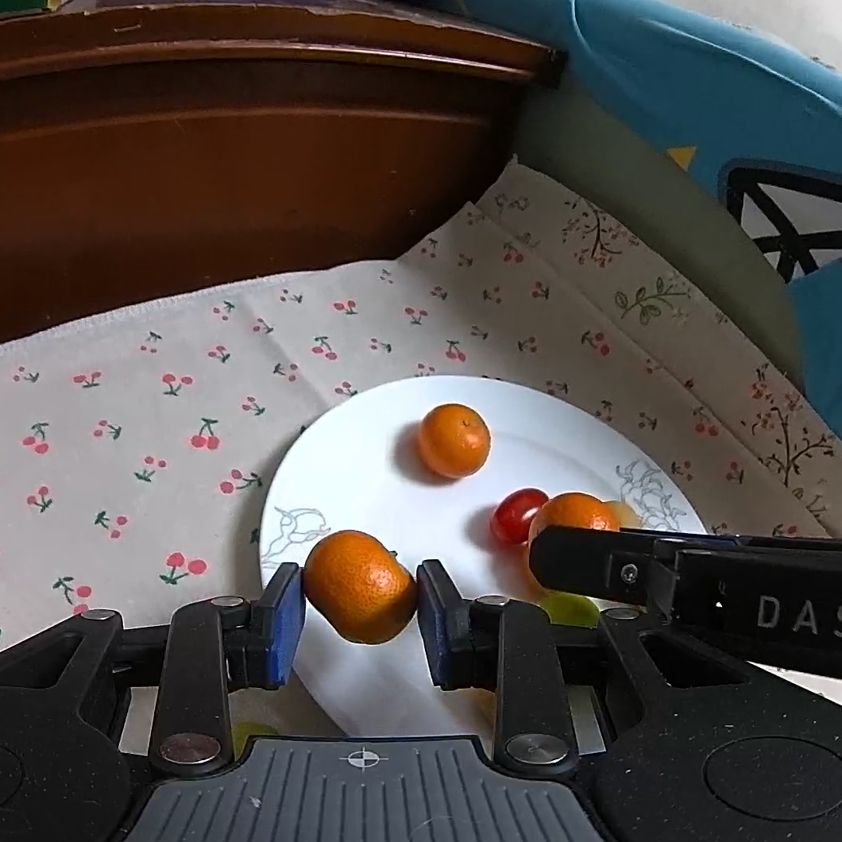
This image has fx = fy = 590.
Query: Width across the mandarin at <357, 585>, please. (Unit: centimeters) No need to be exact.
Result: around 3 centimeters
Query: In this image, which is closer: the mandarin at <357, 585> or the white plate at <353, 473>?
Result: the mandarin
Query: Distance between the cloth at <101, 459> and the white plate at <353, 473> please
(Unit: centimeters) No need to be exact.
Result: around 11 centimeters
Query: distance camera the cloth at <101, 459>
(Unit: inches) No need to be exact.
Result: around 9 inches
